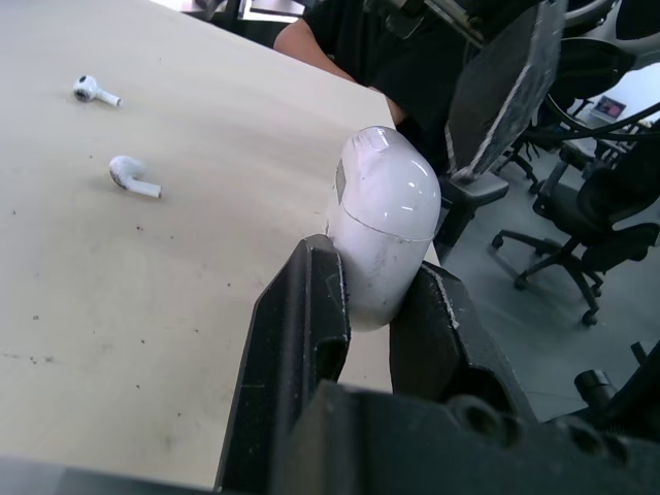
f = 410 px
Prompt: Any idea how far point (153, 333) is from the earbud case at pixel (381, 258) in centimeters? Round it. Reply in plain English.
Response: It comes to 11cm.

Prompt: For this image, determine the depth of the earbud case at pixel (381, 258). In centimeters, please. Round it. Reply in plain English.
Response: Roughly 8cm.

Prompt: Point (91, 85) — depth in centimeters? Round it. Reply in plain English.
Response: Roughly 28cm.

